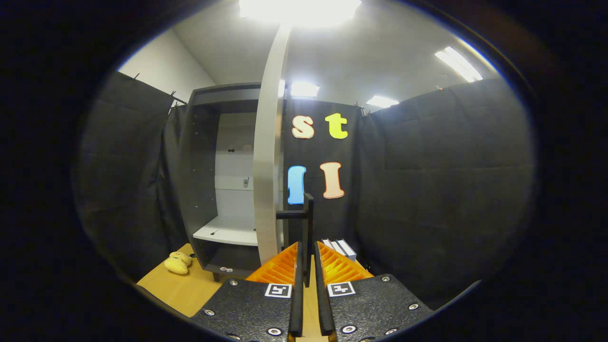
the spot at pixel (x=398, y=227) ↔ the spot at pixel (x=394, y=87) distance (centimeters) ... 303
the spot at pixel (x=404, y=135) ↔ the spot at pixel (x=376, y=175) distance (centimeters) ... 39
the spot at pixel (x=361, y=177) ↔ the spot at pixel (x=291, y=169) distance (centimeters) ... 55
